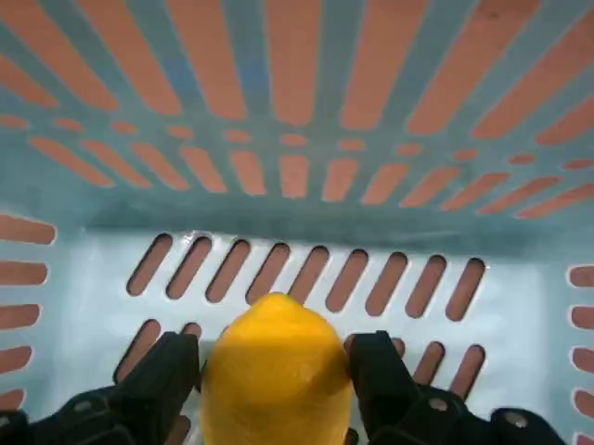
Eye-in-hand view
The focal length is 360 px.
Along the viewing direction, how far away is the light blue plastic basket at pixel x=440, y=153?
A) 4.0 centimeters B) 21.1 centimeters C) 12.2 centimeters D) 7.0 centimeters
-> C)
